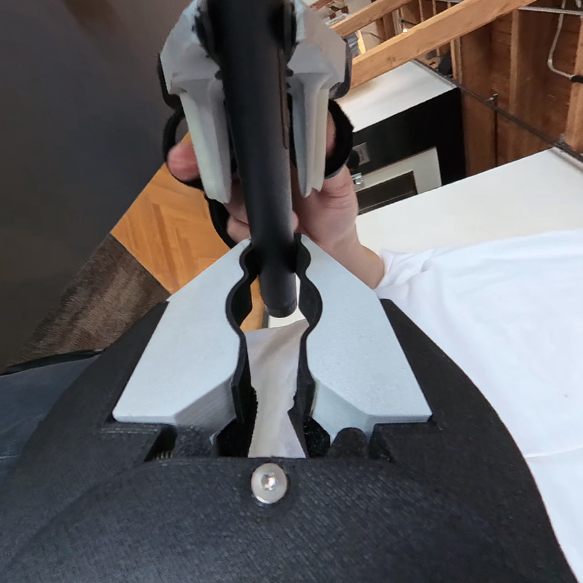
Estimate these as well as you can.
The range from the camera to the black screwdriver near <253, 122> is 7.9 cm.
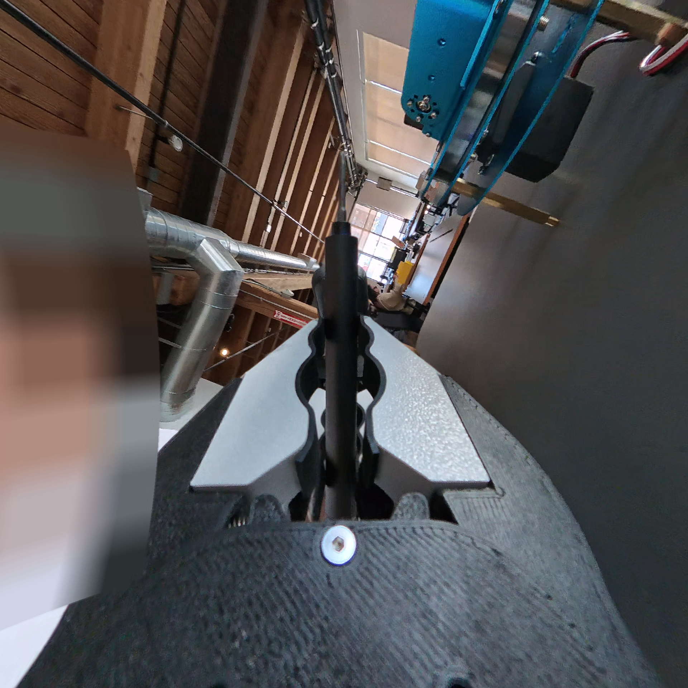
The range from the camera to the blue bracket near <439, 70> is 12.7 cm.
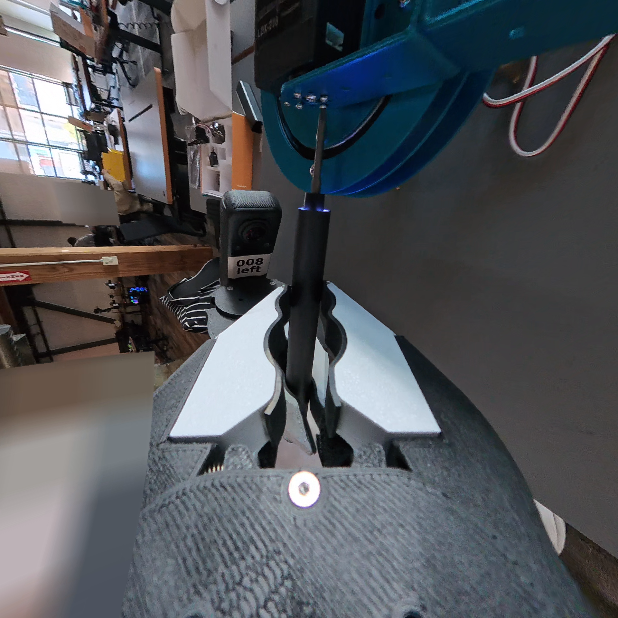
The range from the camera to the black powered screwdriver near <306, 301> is 13.2 cm.
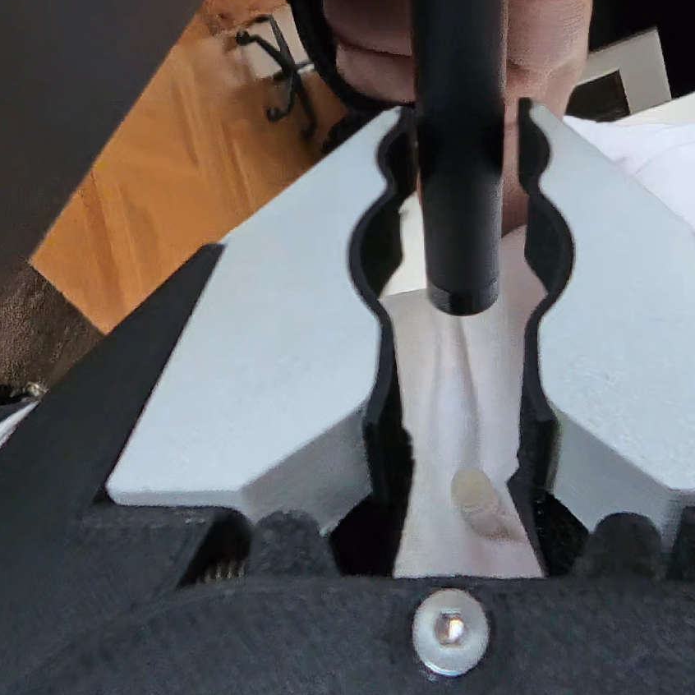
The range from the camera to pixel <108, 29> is 15.5 cm.
